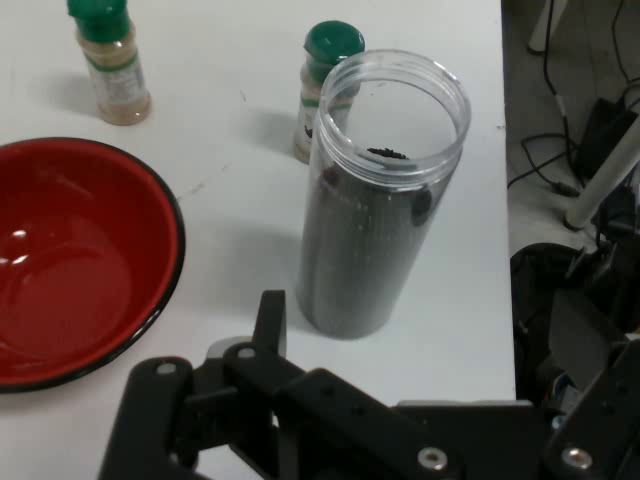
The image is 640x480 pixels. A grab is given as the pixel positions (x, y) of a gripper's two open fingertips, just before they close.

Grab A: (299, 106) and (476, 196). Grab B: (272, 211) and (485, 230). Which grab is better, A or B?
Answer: A

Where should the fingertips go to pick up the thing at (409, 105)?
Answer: [[292, 127], [480, 171]]

